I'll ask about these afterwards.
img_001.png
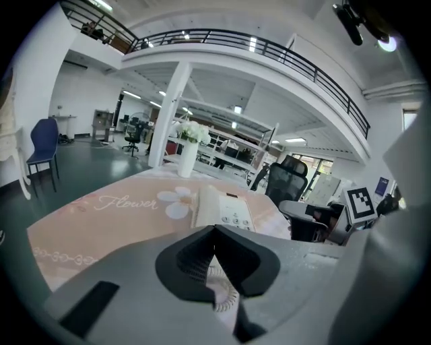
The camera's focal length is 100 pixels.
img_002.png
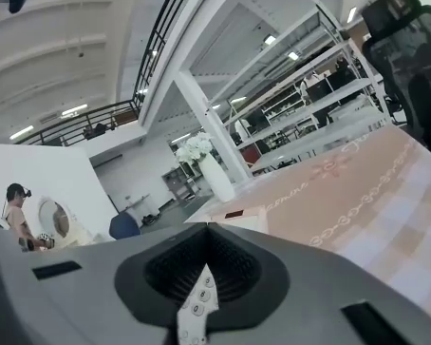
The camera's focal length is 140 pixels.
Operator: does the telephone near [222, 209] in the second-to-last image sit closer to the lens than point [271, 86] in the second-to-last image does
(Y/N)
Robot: Y
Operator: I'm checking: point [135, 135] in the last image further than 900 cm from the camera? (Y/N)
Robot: N
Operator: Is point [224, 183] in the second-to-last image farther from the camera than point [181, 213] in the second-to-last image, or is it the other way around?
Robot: The more distant is point [224, 183] in the second-to-last image.
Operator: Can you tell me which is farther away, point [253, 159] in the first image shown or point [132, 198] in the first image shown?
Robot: Point [253, 159] in the first image shown, it's more distant.
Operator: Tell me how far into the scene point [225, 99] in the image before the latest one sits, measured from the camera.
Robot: Roughly 325.3 cm from the viewpoint.
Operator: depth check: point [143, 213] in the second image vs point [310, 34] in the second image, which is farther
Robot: point [143, 213] in the second image
